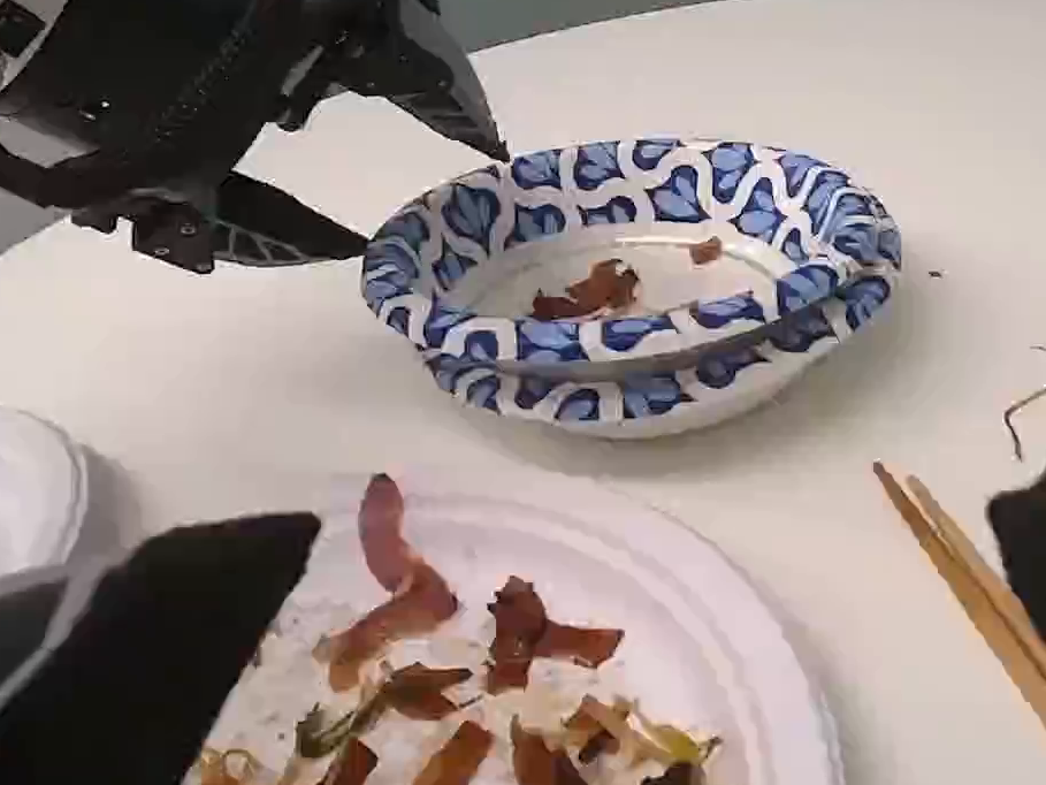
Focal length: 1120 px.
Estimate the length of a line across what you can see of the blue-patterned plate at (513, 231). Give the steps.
True size ≈ 19.1 cm
Opposite edges: (363, 289), (893, 222)
Size in the image = sqrt((893 - 363)^2 + (289 - 222)^2) = 534 px
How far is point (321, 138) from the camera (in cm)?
73.5
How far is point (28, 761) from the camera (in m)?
0.071
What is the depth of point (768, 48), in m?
0.729
